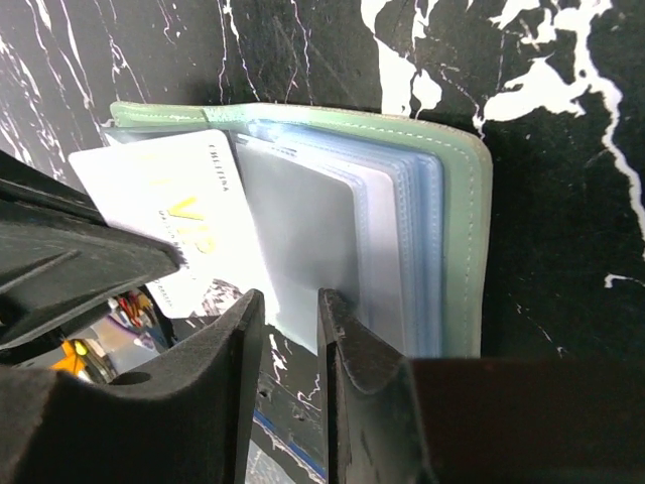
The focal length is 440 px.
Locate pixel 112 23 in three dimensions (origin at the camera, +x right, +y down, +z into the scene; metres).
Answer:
(-0.090, -0.093, 0.184)

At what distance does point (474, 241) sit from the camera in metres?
0.102

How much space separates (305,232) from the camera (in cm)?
14.2

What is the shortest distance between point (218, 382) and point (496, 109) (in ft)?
0.258

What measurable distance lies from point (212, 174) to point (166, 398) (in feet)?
0.355

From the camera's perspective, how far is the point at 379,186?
0.107 m

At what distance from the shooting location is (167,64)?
0.170 m

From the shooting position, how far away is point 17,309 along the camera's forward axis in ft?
0.551

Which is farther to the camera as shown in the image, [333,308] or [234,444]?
[333,308]

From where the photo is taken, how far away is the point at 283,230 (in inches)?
5.94

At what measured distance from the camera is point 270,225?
0.156 metres

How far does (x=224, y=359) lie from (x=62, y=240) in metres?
0.101

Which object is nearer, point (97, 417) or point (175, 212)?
point (97, 417)

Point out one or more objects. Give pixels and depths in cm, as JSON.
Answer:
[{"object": "pale printed credit card", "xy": [175, 212], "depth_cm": 15.6}]

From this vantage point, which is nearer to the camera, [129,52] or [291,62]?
[291,62]

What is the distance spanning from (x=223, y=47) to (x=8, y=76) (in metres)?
0.285

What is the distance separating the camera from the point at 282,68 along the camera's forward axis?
129mm

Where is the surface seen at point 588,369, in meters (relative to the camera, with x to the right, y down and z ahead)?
(0.020, 0.010, 0.034)
